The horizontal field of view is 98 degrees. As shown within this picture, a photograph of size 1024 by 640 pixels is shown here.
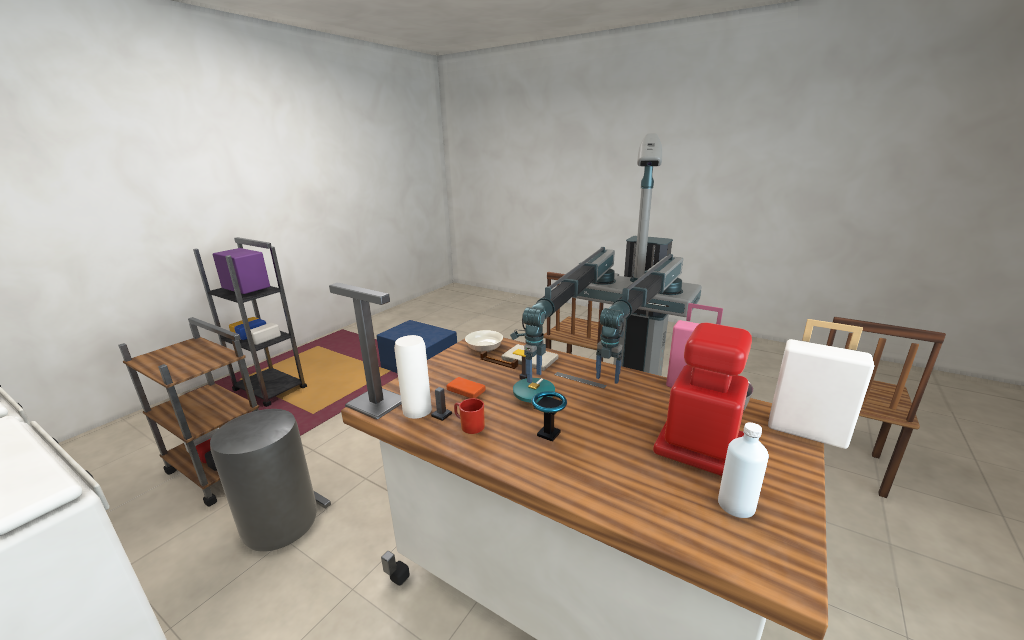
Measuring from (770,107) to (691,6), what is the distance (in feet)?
3.364

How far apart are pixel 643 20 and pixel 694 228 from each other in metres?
1.865

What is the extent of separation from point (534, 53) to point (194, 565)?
4.909m

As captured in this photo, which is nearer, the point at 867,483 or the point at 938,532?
the point at 938,532

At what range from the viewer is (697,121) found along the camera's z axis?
3.960 metres

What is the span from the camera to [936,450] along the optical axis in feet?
8.891

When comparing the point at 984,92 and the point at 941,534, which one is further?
the point at 984,92

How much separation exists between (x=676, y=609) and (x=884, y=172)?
379.9 cm

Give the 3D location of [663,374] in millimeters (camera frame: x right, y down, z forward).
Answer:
(1249, 449, 3651)

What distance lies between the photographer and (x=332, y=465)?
8.847 ft

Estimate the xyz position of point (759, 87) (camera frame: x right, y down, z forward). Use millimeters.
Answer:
(2035, -1912, 3643)

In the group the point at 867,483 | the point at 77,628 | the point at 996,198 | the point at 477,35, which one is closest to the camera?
the point at 77,628

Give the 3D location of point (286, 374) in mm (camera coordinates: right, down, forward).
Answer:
(-1857, 449, 3649)

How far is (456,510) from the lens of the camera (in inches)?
62.05

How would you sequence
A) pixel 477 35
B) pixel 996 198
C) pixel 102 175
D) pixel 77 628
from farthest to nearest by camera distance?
pixel 477 35, pixel 996 198, pixel 102 175, pixel 77 628

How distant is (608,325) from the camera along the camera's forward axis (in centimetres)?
154.7

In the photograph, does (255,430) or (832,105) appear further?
(832,105)

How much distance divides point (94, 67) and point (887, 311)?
5.993 metres

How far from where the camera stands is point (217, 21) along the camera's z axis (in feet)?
10.760

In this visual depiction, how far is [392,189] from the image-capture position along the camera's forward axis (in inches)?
195.41

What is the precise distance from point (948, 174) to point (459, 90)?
4540 mm

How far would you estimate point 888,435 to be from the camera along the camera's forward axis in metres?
2.854

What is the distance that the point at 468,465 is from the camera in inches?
52.80
